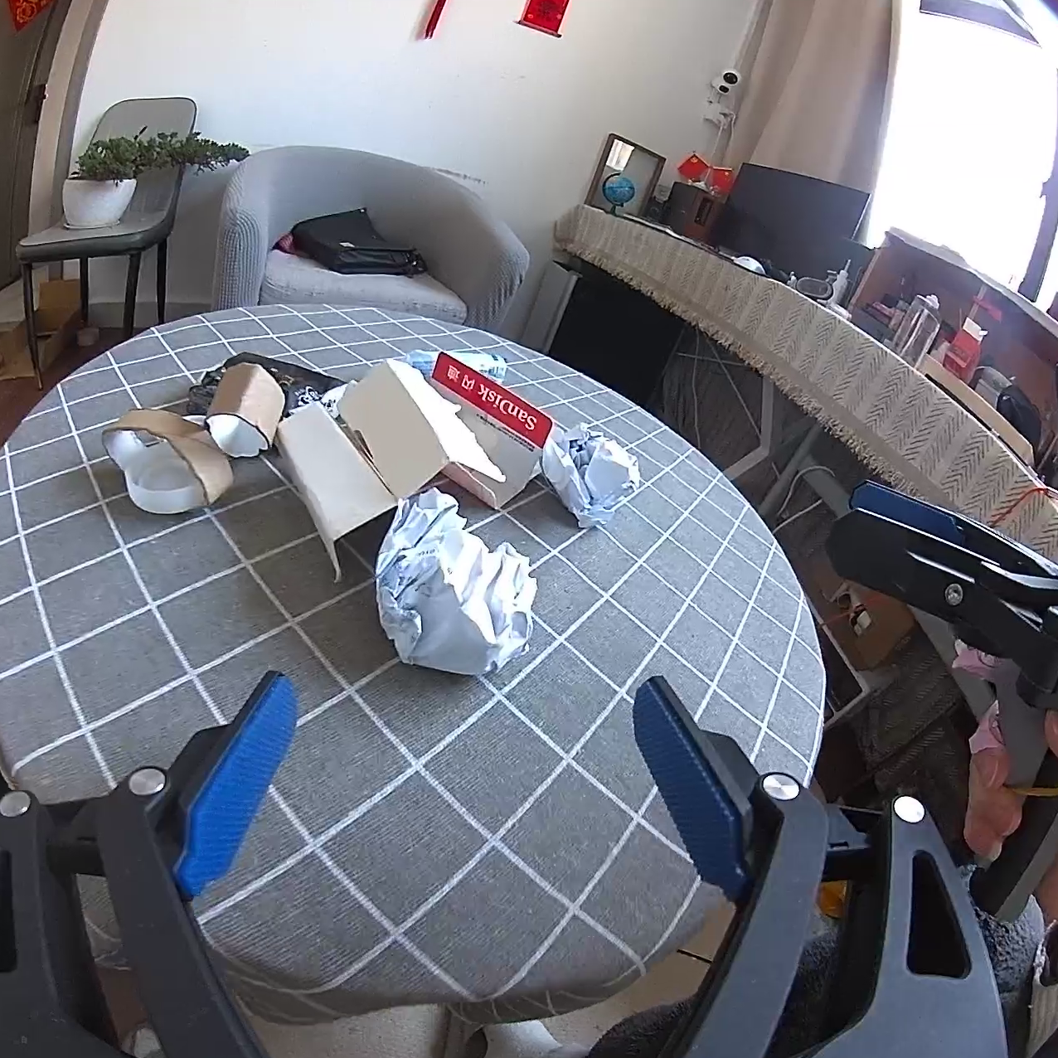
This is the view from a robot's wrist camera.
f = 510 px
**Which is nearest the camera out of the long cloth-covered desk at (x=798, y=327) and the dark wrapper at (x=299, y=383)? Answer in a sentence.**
Comparing how far the long cloth-covered desk at (x=798, y=327) and the dark wrapper at (x=299, y=383) are from the camera, the nearer is the dark wrapper.

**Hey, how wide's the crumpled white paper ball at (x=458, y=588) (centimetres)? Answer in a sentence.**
In reality, the crumpled white paper ball at (x=458, y=588) is 5.7 cm wide.

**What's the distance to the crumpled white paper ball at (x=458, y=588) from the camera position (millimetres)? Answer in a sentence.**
The distance between the lens and the crumpled white paper ball at (x=458, y=588) is 153 mm.

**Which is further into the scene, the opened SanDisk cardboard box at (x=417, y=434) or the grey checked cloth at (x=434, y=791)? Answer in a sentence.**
Of the opened SanDisk cardboard box at (x=417, y=434) and the grey checked cloth at (x=434, y=791), the more remote from the camera is the opened SanDisk cardboard box.

